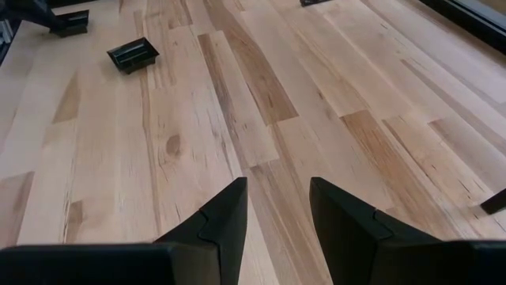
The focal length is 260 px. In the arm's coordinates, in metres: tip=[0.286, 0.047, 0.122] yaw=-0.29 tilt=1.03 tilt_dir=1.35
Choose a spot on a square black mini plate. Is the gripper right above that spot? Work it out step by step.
Square black mini plate: at (134, 55)
Where the gripper would land: (288, 262)
Error right in the picture: about -0.213 m
Error up in the picture: about 0.287 m
Picture right, in the arm's axes = (cos(yaw), sin(yaw)) = (cos(-0.29), sin(-0.29)) = (0.958, -0.286)
Picture up, in the arm's axes = (-sin(yaw), cos(yaw)) = (0.286, 0.958)
Move = error right * picture right + error up * picture up = -0.213 * (0.958, -0.286) + 0.287 * (0.286, 0.958) = (-0.122, 0.336) m
New position = tip + move = (0.286, 0.047) + (-0.122, 0.336) = (0.164, 0.383) m
Length of the move = sqrt((-0.122)^2 + 0.336^2) = 0.357 m
Lined up (within 0.02 m)? 0.357 >= 0.02, so no
